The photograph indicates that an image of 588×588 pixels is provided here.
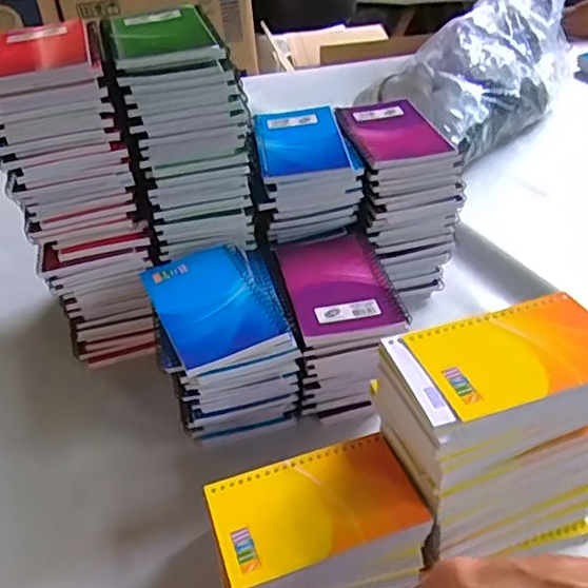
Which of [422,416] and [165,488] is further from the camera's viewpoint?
[165,488]

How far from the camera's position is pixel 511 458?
0.398 meters

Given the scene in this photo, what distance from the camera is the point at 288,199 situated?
1.895 ft

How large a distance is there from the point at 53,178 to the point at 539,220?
92.0 cm

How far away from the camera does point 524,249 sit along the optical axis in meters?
1.181

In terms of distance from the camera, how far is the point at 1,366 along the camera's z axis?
0.625 m

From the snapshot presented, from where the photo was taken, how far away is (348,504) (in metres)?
0.407

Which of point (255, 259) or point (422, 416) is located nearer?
point (422, 416)

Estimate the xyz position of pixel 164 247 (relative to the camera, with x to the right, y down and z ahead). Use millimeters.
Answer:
(-117, -43, 573)

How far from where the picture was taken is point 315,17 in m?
2.377

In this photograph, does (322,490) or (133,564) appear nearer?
(322,490)

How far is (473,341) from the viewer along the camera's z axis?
412 mm

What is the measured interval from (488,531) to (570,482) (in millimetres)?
71

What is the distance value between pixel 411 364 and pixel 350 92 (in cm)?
82.0

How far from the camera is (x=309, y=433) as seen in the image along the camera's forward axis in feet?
1.791

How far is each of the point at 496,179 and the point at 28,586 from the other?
0.999 metres

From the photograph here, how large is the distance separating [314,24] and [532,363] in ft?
7.409

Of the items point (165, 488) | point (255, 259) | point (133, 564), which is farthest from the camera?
point (255, 259)

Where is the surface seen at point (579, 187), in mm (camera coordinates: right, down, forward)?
(509, -191, 1124)

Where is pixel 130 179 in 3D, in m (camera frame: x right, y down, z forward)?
(-0.137, -0.095, 0.525)

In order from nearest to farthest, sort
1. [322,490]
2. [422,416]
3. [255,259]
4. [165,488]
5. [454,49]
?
1. [422,416]
2. [322,490]
3. [165,488]
4. [255,259]
5. [454,49]

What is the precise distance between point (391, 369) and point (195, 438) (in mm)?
215

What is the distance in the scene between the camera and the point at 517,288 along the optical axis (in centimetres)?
68.4
